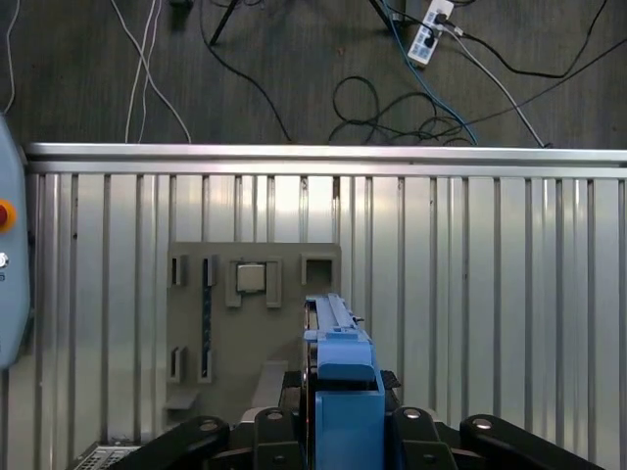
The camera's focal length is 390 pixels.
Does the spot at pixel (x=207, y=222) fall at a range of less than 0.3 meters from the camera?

no

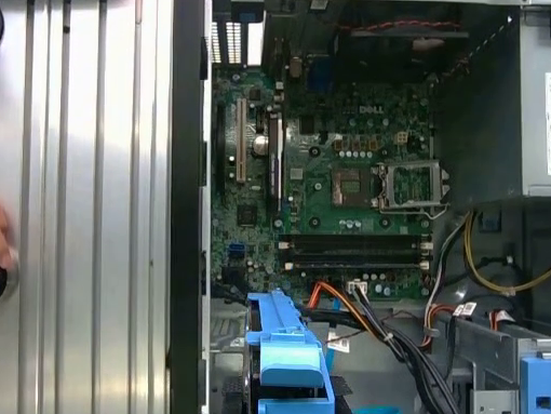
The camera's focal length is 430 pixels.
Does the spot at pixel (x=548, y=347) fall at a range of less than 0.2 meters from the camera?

no

